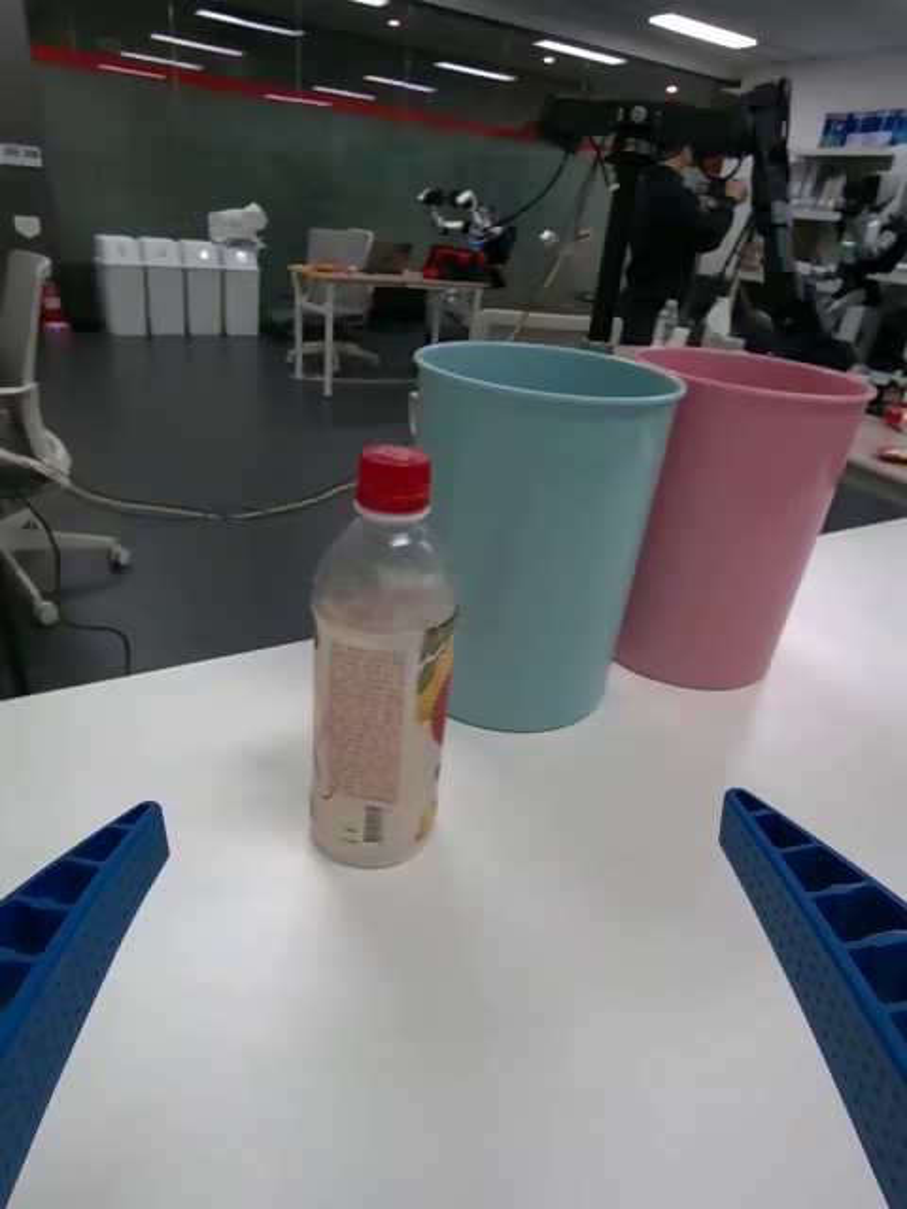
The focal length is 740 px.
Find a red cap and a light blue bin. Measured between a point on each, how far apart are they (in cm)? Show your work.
Red cap: at (395, 480), depth ~ 30.0 cm
Light blue bin: at (539, 488), depth ~ 40.5 cm
Difference in the image plane ~ 7.2 cm
Depth difference = 40.5 - 30.0 = 10.5 cm
Total distance = sqrt(difference in the image plane**2 + depth difference**2) = sqrt(7.2**2 + 10.5**2) = 12.7 cm
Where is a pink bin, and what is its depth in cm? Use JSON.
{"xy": [747, 473], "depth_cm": 47.3}
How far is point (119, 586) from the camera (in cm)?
229.3
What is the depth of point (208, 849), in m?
0.378
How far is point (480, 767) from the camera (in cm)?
45.6
